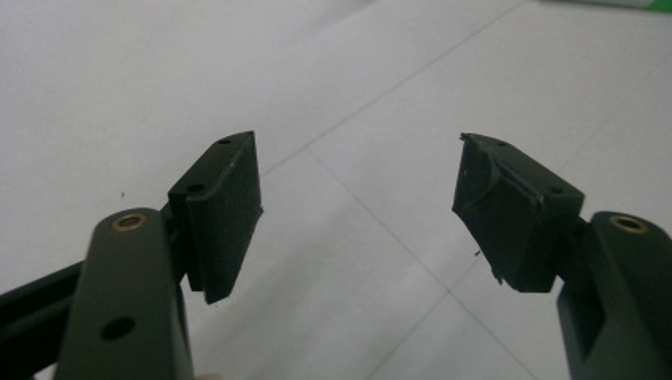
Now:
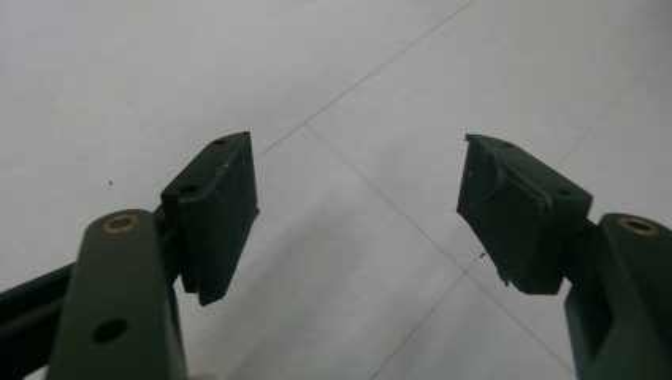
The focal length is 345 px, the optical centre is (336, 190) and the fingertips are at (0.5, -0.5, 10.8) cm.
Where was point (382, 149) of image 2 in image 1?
[377, 174]
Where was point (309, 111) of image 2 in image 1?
[311, 136]
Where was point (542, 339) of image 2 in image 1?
[518, 355]
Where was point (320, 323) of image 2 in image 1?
[312, 334]
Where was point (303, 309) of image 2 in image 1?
[296, 320]
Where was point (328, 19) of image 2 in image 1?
[332, 52]
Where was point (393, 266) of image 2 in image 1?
[383, 283]
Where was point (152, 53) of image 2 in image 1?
[167, 74]
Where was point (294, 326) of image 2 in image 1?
[287, 336]
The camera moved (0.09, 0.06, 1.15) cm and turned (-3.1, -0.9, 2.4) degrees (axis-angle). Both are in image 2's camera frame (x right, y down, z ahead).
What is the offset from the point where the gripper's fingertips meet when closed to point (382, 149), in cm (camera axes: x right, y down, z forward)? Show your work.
Same point in image 1: (377, 174)
Lens distortion: small
With the camera's turn undone = (377, 174) rotated by (3.1, 0.9, -2.4) degrees = (382, 153)
Parallax in y = 153 - 149 = 4 px, too small to triangulate
Depth: about 15.3 cm
Right of the camera = (x - centre x) * depth / focal length = (382 - 336) * 15.3 / 345 = 2.0 cm
Down from the camera = (y - centre y) * depth / focal length = (149 - 190) * 15.3 / 345 = -1.8 cm
From the fingertips = (right, down, depth) - fingertips = (2.0, -1.8, 15.3) - (0.5, -0.5, 10.8) = (1.5, -1.3, 4.5) cm
Between the fingers? no
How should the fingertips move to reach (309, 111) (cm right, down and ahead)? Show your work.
Same point in image 1: (311, 136)
Lens distortion: small
With the camera's turn undone = (311, 136) rotated by (3.1, 0.9, -2.4) degrees = (314, 118)
Parallax in y = 118 - 111 = 7 px, too small to triangulate
Depth: about 16.1 cm
Right of the camera = (x - centre x) * depth / focal length = (309 - 336) * 16.1 / 345 = -1.3 cm
Down from the camera = (y - centre y) * depth / focal length = (111 - 190) * 16.1 / 345 = -3.7 cm
From the fingertips = (right, down, depth) - fingertips = (-1.3, -3.7, 16.1) - (0.5, -0.5, 10.8) = (-1.8, -3.2, 5.3) cm
Between the fingers? no
